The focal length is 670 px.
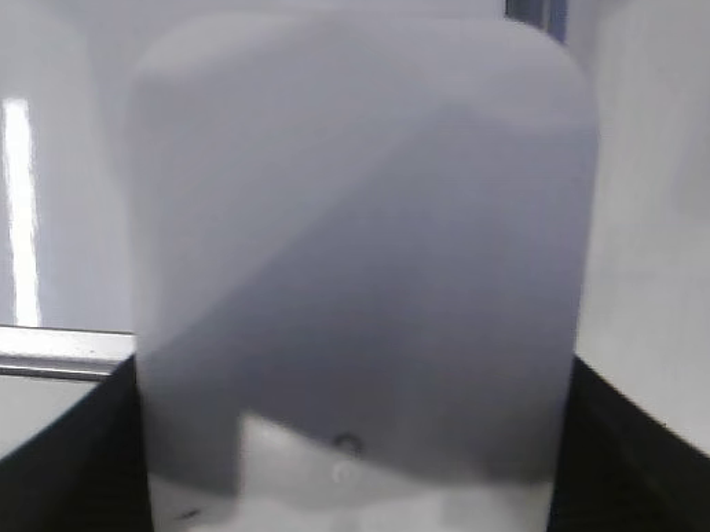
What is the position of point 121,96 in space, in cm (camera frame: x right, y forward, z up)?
(-7.9, 22.8, 5.8)

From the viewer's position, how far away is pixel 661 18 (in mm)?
203

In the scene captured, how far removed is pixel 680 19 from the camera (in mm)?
203

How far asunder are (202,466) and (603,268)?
165 millimetres

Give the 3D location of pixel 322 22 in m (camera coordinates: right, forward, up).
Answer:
(-0.004, 0.080, 0.029)

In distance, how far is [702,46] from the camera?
8.03 inches

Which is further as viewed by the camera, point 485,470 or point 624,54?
point 624,54

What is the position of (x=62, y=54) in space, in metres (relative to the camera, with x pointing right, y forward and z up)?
(-0.099, 0.228, 0.072)

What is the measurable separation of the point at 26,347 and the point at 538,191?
0.225 m

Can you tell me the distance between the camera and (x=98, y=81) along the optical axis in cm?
22.8

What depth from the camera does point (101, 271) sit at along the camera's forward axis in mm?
244

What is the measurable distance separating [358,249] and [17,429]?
23.0 centimetres

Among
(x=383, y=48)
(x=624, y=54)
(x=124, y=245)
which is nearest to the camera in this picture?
(x=383, y=48)

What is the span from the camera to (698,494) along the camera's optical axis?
0.240 feet

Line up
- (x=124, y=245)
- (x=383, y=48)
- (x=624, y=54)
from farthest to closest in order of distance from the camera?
(x=124, y=245) → (x=624, y=54) → (x=383, y=48)

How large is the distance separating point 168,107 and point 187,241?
0.017 metres

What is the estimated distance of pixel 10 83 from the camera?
9.16 inches

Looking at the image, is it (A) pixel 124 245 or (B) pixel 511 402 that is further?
(A) pixel 124 245

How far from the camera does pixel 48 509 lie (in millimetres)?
71

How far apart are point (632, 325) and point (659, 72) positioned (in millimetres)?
82

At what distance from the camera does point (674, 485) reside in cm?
7.5

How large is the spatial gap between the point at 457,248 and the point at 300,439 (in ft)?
0.116
